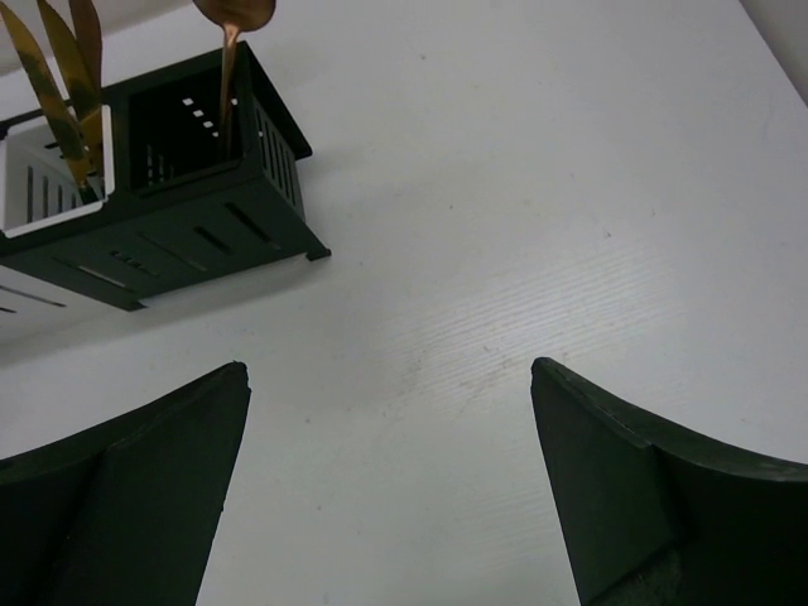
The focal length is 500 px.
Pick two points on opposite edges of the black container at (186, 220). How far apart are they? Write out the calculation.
True size ≈ 15.2 cm
Edges: (121, 82), (178, 287)
Apparent size = √((178 - 121)² + (287 - 82)²) = 213 px
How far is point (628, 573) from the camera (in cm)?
8.4
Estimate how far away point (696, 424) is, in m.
0.335
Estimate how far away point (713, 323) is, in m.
0.350
